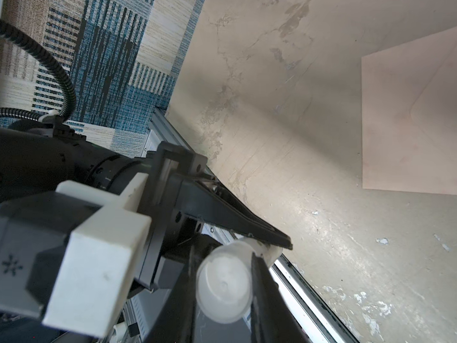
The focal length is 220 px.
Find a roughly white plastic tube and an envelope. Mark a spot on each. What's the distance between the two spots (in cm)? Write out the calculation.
Roughly white plastic tube: pixel (224, 294), depth ≈ 8.5 cm
Envelope: pixel (434, 131), depth ≈ 22.7 cm
Gap across the image ≈ 23.1 cm
Depth gap = 22.7 − 8.5 = 14.2 cm
Distance = √(gap across the image² + depth gap²) = √(23.1² + 14.2²) = 27.1 cm
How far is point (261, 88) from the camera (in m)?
0.407
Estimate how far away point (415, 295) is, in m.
0.225
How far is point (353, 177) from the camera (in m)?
0.278
